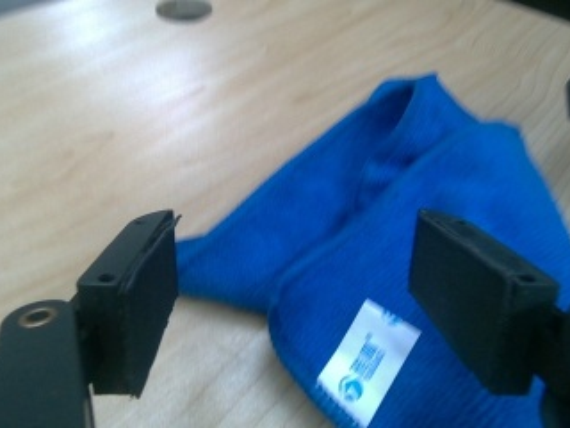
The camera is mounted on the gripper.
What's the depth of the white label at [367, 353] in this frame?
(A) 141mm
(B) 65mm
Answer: (A) 141mm
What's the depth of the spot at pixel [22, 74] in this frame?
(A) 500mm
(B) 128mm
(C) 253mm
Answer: (C) 253mm
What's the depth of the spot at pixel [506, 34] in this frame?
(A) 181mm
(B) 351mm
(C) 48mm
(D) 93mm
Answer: (B) 351mm
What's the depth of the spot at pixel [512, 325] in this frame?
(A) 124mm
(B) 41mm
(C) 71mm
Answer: (C) 71mm
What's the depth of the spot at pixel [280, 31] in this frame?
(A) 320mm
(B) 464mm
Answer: (A) 320mm
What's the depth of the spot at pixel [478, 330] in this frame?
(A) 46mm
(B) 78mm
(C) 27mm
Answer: (B) 78mm
